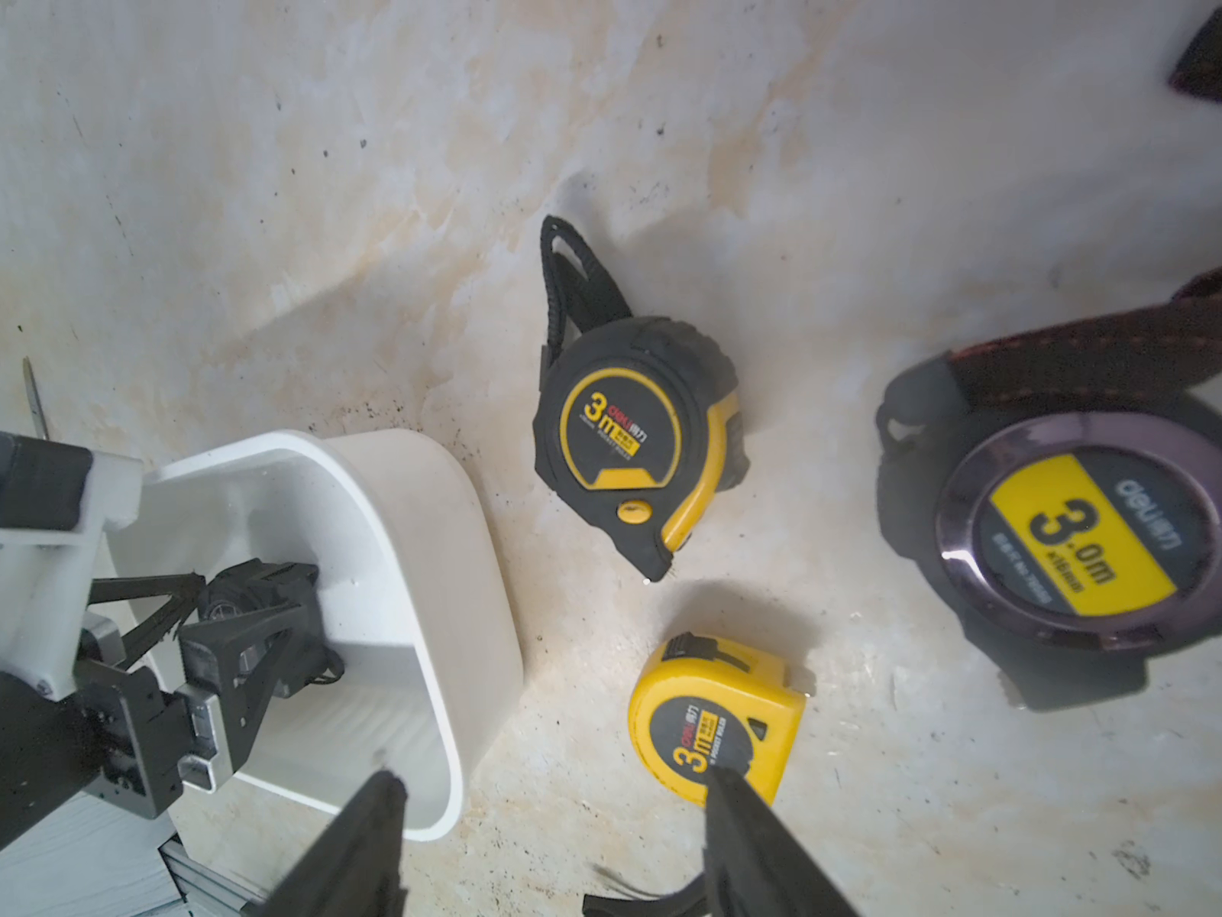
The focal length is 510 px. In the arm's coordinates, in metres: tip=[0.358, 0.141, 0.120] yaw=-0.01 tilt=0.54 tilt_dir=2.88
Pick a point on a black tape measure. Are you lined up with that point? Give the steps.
Black tape measure: at (636, 425)
Spot straight below the gripper: (715, 548)
Error right in the image ≈ -0.018 m
Error up in the image ≈ 0.046 m
Image right, in the arm's axes = (cos(yaw), sin(yaw)) = (cos(-0.01), sin(-0.01)) = (1.000, -0.010)
Image up, in the arm's axes = (-sin(yaw), cos(yaw)) = (0.010, 1.000)
Move = error right × image right + error up × image up = -0.018 × (1.000, -0.010) + 0.046 × (0.010, 1.000) = (-0.018, 0.046) m
New position = tip + move = (0.358, 0.141) + (-0.018, 0.046) = (0.340, 0.187) m
Distance to move = √((-0.018)² + 0.046²) = 0.049 m
Lined up (within 0.02 m)? 0.049 ≥ 0.02, so no
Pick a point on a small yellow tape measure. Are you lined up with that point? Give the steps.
Small yellow tape measure: at (712, 708)
Spot straight below the gripper: (715, 548)
Error right in the image ≈ 0.010 m
Error up in the image ≈ -0.044 m
Image right, in the arm's axes = (cos(yaw), sin(yaw)) = (cos(-0.01), sin(-0.01)) = (1.000, -0.010)
Image up, in the arm's axes = (-sin(yaw), cos(yaw)) = (0.010, 1.000)
Move = error right × image right + error up × image up = 0.010 × (1.000, -0.010) + (-0.044) × (0.010, 1.000) = (0.010, -0.044) m
New position = tip + move = (0.358, 0.141) + (0.010, -0.044) = (0.368, 0.097) m
Distance to move = √(0.010² + (-0.044)²) = 0.045 m
Lined up (within 0.02 m)? 0.045 ≥ 0.02, so no
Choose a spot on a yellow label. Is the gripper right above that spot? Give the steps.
Yellow label: at (1053, 504)
Spot straight below the gripper: (715, 548)
Error right in the image ≈ 0.075 m
Error up in the image ≈ 0.041 m
Image right, in the arm's axes = (cos(yaw), sin(yaw)) = (cos(-0.01), sin(-0.01)) = (1.000, -0.010)
Image up, in the arm's axes = (-sin(yaw), cos(yaw)) = (0.010, 1.000)
Move = error right × image right + error up × image up = 0.075 × (1.000, -0.010) + 0.041 × (0.010, 1.000) = (0.075, 0.040) m
New position = tip + move = (0.358, 0.141) + (0.075, 0.040) = (0.433, 0.181) m
Distance to move = √(0.075² + 0.040²) = 0.085 m
Lined up (within 0.02 m)? 0.085 ≥ 0.02, so no
